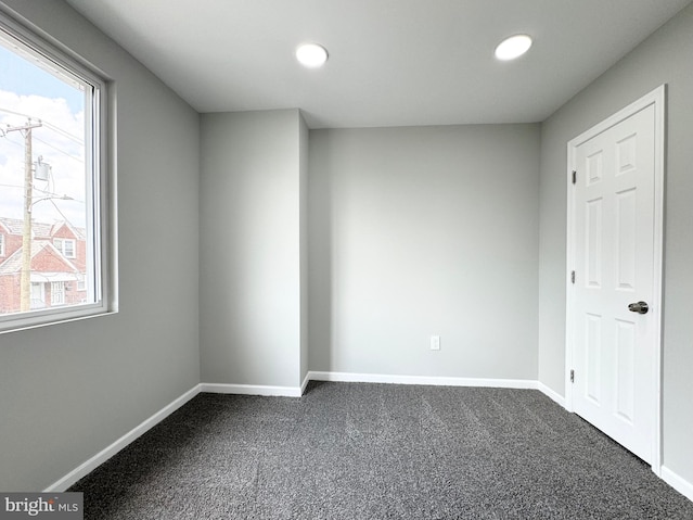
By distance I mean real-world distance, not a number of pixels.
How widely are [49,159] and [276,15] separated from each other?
1406 millimetres

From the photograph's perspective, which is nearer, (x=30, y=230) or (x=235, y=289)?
(x=30, y=230)

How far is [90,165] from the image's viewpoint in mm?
1756

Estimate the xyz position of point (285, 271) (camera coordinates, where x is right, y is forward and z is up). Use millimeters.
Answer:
(-536, 2626, -105)

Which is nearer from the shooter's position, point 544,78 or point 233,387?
point 544,78

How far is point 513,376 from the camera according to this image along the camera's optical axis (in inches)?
111

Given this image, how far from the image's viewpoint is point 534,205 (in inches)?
111

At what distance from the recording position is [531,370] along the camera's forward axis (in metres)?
2.82

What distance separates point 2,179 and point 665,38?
341cm

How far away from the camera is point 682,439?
153 centimetres

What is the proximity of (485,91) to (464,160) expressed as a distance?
2.17ft

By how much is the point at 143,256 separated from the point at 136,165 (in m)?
0.61

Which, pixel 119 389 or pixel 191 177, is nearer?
pixel 119 389

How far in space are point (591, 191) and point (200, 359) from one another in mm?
3497

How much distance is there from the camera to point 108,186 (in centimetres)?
183

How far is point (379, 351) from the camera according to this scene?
9.61ft

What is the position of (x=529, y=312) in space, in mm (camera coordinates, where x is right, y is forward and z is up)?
(1735, 2820, -493)

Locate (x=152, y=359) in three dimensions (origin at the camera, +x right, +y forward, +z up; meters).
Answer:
(-1.39, 2.13, -0.71)

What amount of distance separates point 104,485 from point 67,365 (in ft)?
2.14

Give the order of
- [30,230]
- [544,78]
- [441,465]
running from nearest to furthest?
1. [30,230]
2. [441,465]
3. [544,78]

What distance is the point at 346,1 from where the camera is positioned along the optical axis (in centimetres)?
151

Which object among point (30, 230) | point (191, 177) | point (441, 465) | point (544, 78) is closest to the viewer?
point (30, 230)

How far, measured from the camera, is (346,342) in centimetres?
296
